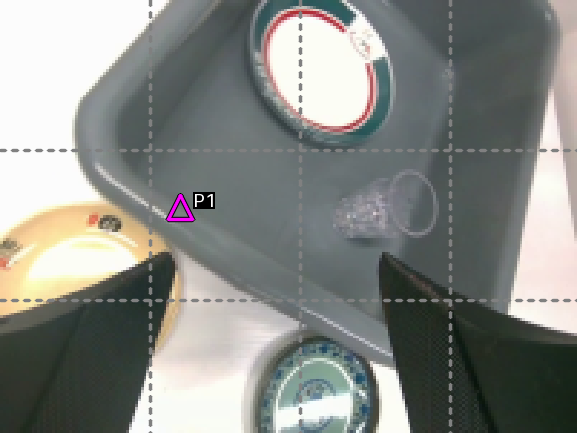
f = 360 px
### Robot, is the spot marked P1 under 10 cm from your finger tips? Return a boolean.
true

